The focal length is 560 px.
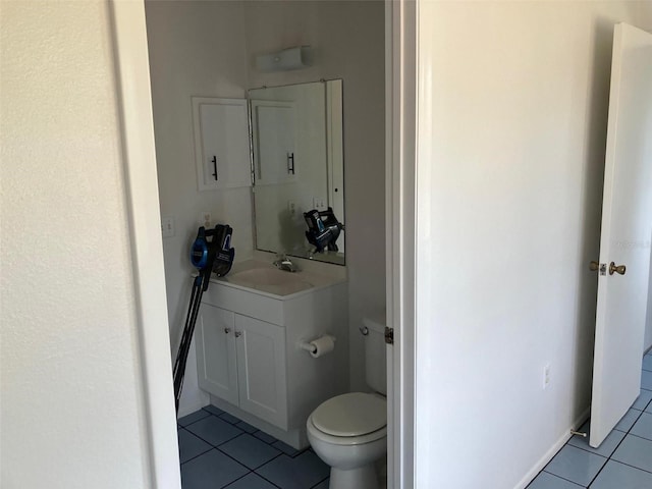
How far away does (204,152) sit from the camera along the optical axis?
3066 millimetres

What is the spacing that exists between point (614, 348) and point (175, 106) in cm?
253

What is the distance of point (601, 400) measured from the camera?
8.63ft

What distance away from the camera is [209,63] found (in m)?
3.04

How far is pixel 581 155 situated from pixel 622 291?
28.6 inches

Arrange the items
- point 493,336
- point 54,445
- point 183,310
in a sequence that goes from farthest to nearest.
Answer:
point 183,310
point 493,336
point 54,445

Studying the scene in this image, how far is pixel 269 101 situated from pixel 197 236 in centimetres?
86

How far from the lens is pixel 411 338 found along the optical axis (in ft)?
5.44

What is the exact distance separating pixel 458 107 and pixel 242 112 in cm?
180

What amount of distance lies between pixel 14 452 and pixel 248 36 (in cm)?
273

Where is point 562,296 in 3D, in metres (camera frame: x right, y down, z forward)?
(1.08, 0.24, 2.54)

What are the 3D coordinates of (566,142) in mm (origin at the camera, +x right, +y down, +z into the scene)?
(1025, -436, 2365)

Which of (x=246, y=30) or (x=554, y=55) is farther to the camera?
(x=246, y=30)

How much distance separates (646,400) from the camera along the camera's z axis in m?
3.14

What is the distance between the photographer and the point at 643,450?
2.65m

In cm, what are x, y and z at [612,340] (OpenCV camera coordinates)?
(138, 46, 267)

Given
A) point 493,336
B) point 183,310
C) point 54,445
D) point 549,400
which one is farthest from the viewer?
point 183,310

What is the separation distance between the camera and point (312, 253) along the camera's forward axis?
3.09 metres

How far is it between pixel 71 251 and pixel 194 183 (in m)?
2.17

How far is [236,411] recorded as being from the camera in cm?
316

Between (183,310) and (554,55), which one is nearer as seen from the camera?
(554,55)

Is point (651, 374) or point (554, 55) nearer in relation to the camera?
point (554, 55)

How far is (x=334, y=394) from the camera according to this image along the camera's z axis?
2979 mm
